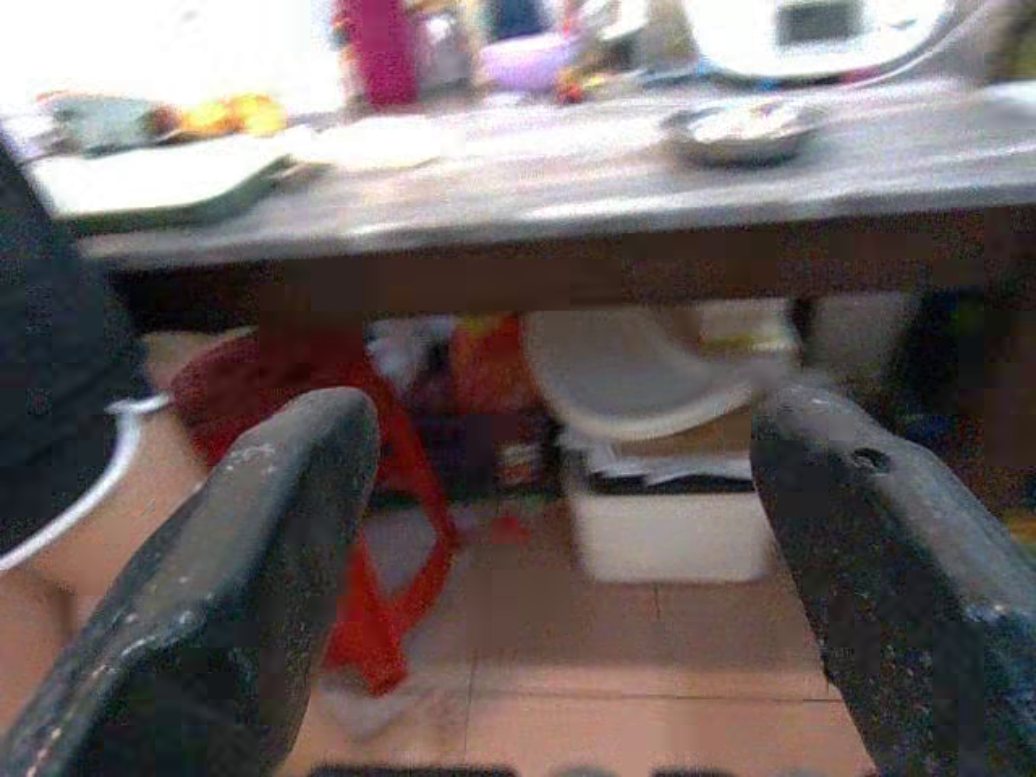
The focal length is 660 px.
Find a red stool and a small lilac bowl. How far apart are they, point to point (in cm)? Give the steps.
Red stool: at (243, 381), depth ~ 81.8 cm
Small lilac bowl: at (520, 63), depth ~ 85.5 cm
Offset across the image ~ 53.6 cm
Depth offset = 85.5 - 81.8 = 3.7 cm
Distance = sqrt(offset across the image**2 + depth offset**2) = sqrt(53.6**2 + 3.7**2) = 53.7 cm
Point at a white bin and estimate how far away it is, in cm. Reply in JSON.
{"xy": [682, 538], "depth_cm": 94.1}
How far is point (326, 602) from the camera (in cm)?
7.9
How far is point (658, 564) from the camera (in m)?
0.983
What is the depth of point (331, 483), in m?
0.081
